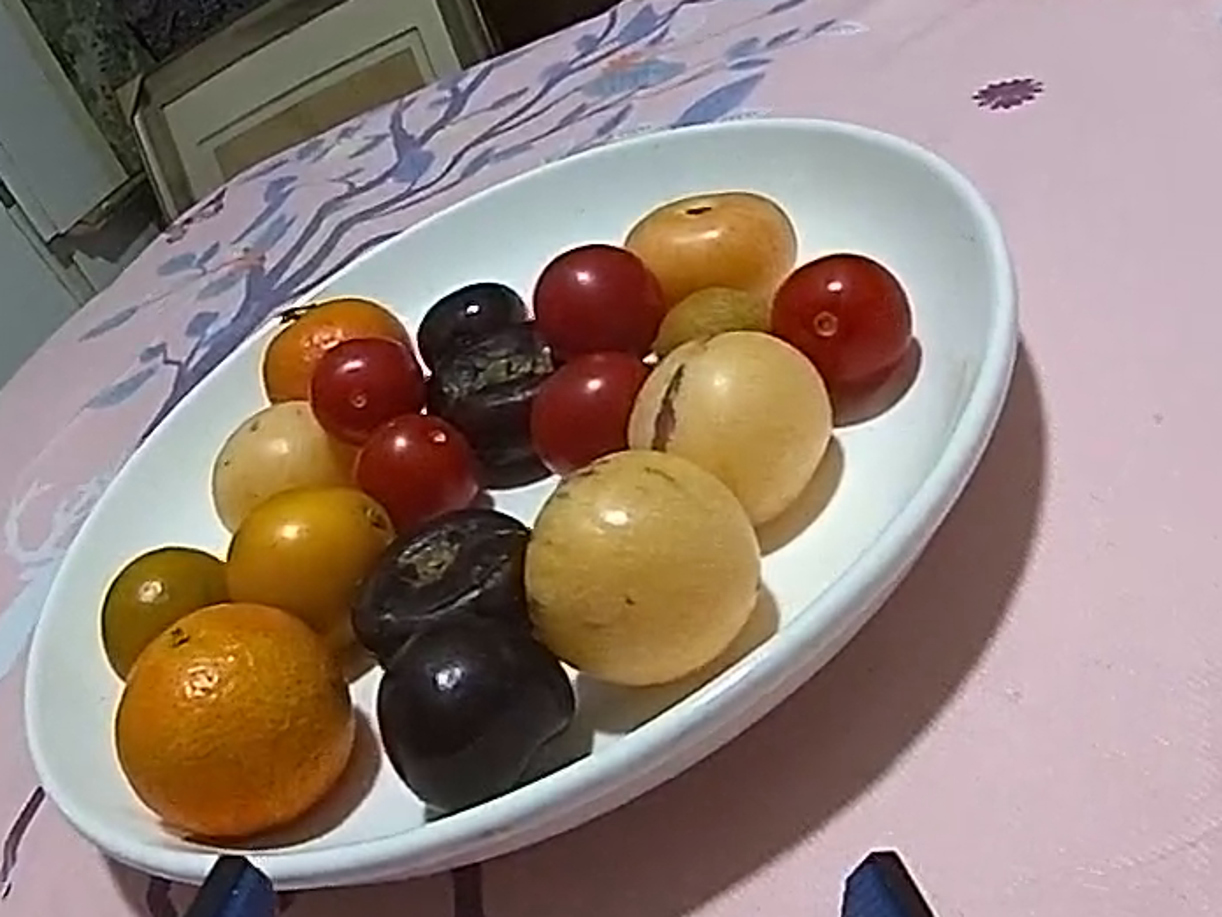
### What does the pale round fruit at pixel <639, 554> measure across? Use cm. Format: JSON
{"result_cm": 3.9}

### Need depth of the plate from the camera. Use cm. Format: JSON
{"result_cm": 25.8}

### Give me the direct distance from the pale round fruit at pixel <639, 554> to the plate at pixel <854, 190>. Use cm. Format: JSON
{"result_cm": 14.5}

### Give me the depth of the pale round fruit at pixel <639, 554>. Use cm. Format: JSON
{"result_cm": 17.2}

